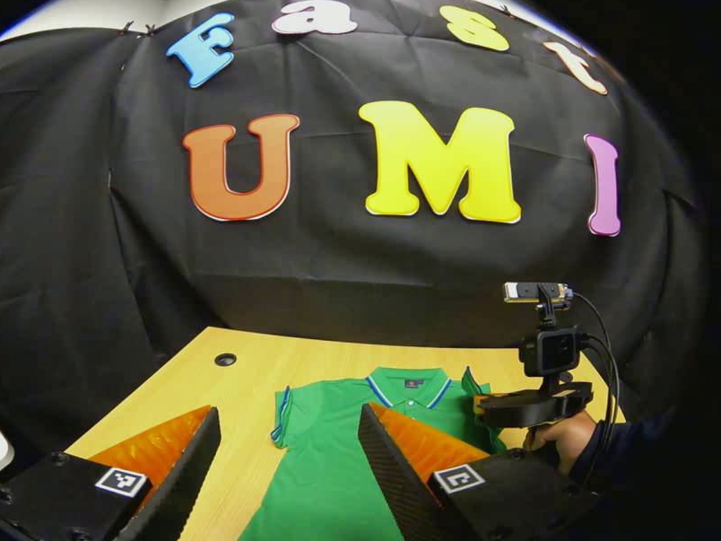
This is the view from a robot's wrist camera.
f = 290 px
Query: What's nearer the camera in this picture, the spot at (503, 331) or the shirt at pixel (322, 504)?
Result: shirt at pixel (322, 504)
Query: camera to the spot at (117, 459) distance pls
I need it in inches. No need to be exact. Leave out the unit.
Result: 2
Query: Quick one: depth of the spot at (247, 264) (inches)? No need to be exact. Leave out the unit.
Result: 24
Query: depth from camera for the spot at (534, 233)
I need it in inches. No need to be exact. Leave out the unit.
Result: 22
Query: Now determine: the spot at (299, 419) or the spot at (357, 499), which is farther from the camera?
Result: spot at (299, 419)
